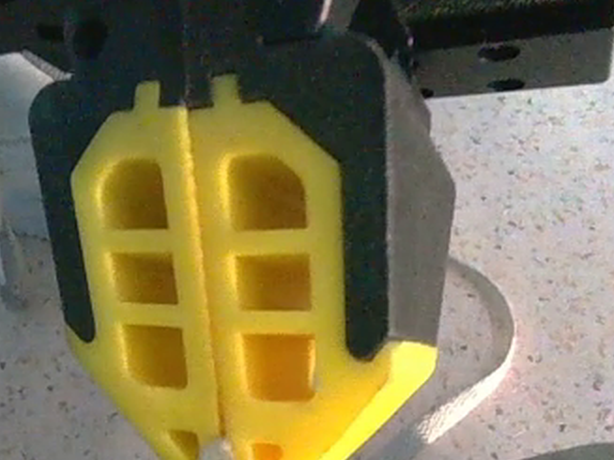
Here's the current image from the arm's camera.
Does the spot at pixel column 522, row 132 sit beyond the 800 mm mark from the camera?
No.
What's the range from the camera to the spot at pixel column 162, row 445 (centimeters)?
~10.7 cm.
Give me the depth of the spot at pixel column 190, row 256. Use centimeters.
~9.9 cm.
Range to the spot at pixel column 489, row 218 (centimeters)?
~30.1 cm.
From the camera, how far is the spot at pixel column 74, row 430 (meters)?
~0.245 m.
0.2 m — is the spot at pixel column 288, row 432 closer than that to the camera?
Yes.
